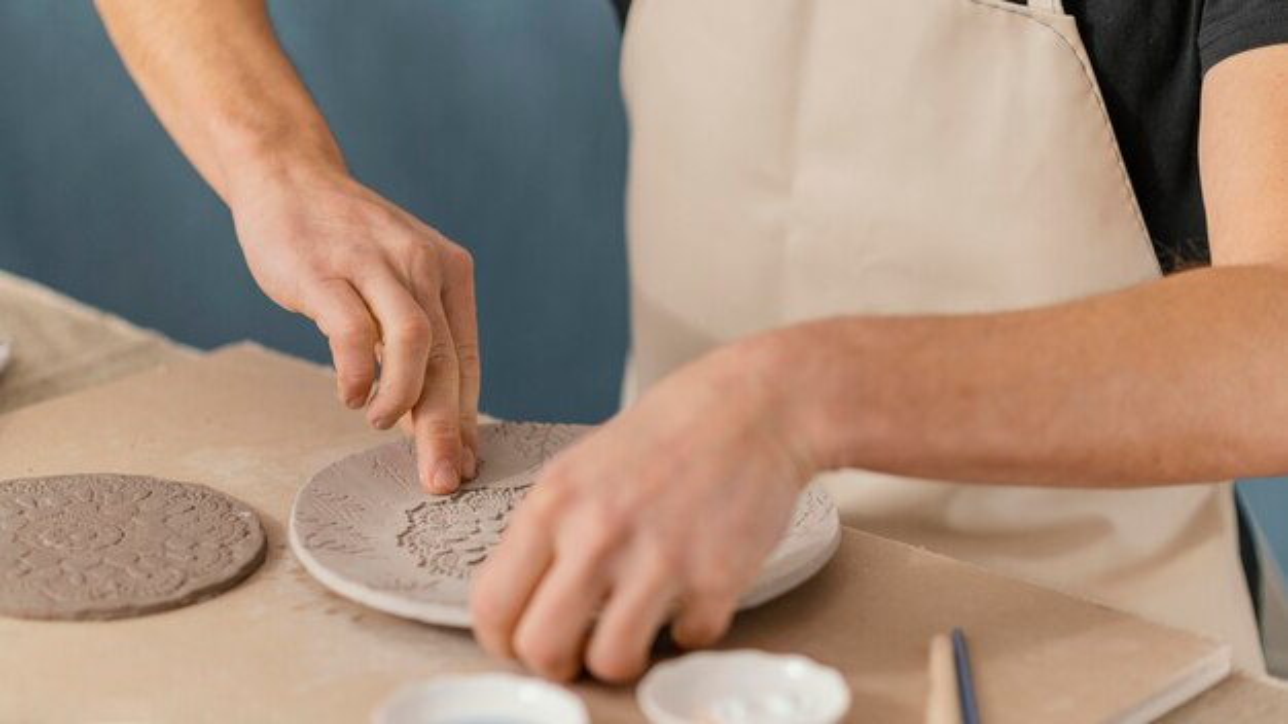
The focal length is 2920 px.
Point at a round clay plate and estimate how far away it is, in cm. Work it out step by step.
Position in the image: (463, 525)
Edges: (291, 525), (838, 529)
Apparent size = sqrt((838 - 291)^2 + (529 - 525)^2) = 547 px
Real size ≈ 24.0 cm
Distance from the camera = focal length * real size / apparent size = 2920 * 24.0 / 547 = 128.1 cm
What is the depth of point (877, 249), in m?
1.52
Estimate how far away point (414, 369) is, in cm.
134.5
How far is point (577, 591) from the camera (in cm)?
110.8
